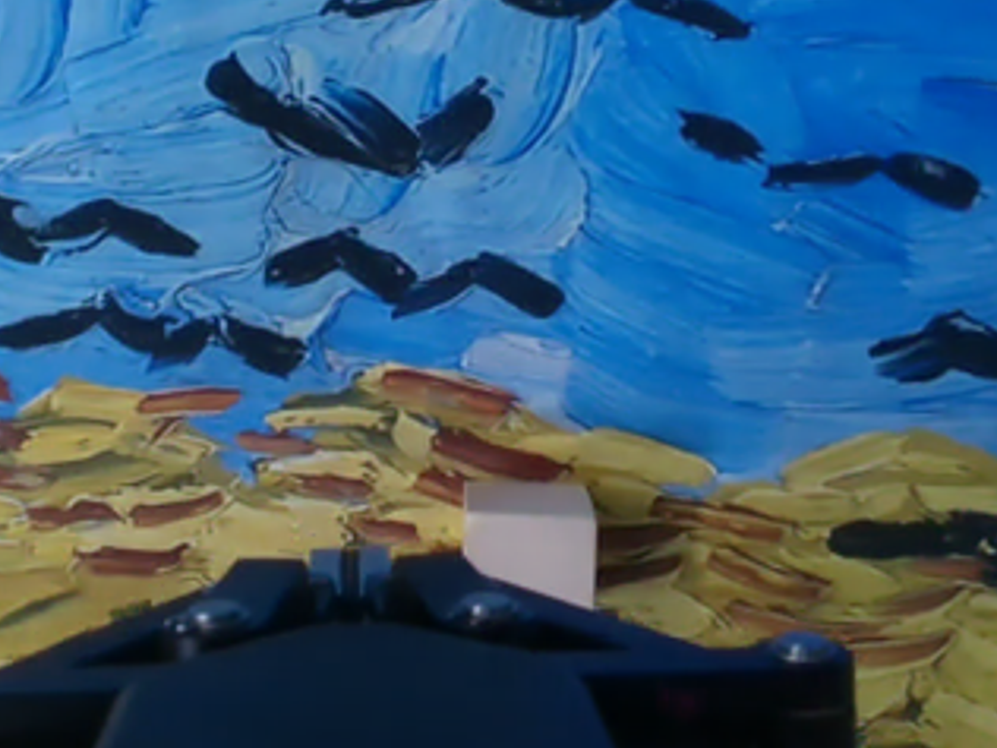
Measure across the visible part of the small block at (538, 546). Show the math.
True span ≈ 2.9 cm
Edge pixels: (465, 546), (594, 546)
Span in pixels = 594 − 465 = 129 px
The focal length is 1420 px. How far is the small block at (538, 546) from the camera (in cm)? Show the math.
Depth = focal length × true span / span in pixels = 1420 × 2.9 / 129 = 31.9 cm
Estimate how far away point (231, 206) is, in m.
0.35
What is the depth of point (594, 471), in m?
0.35
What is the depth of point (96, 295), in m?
0.36
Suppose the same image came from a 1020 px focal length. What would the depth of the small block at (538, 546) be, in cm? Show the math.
Depth = focal length × true span / span in pixels = 1020 × 2.9 / 129 = 22.9 cm
